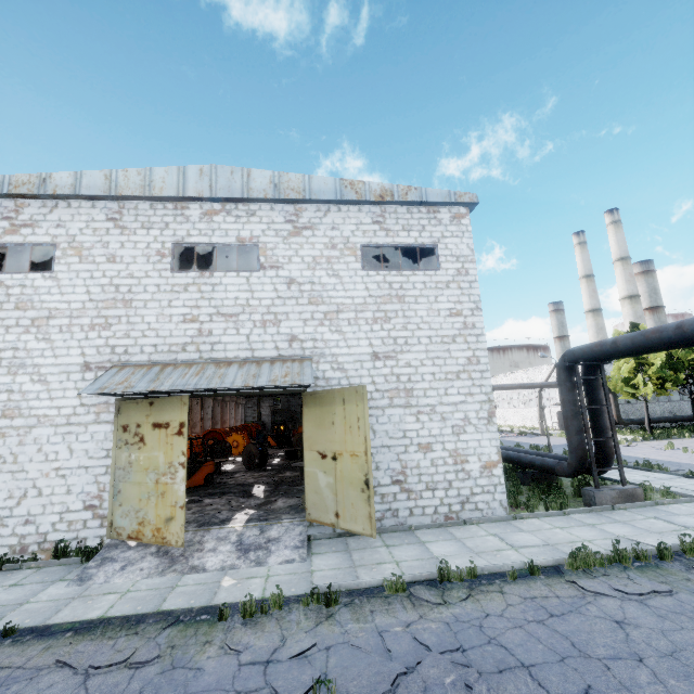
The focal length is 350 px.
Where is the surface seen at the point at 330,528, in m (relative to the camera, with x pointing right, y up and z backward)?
(-0.51, -5.52, -10.55)

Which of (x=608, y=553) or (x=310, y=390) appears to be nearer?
(x=608, y=553)

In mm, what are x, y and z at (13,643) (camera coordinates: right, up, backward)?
(-5702, -5071, -5934)

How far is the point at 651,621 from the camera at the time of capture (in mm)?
5566

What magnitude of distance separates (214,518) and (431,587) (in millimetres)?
7337

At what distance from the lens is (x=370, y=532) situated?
880cm

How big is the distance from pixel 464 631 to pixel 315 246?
430 inches

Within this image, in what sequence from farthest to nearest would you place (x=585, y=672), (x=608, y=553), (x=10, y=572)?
1. (x=10, y=572)
2. (x=608, y=553)
3. (x=585, y=672)

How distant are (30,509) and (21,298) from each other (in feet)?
20.6

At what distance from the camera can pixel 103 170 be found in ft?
37.9

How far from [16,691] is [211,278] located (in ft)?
32.2

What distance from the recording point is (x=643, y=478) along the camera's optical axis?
15141 millimetres

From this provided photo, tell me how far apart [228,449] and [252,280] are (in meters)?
19.3

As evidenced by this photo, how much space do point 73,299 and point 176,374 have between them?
174 inches

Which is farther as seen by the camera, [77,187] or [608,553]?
[77,187]

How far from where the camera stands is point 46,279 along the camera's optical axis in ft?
36.1

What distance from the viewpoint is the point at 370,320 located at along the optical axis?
1195 centimetres

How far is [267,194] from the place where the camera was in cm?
1208

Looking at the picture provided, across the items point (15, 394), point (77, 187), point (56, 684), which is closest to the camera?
point (56, 684)

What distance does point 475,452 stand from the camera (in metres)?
11.5

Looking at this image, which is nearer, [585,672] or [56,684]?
[585,672]

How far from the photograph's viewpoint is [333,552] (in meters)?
9.04

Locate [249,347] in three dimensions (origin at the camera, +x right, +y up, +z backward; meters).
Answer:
(-3.16, -0.02, -11.31)
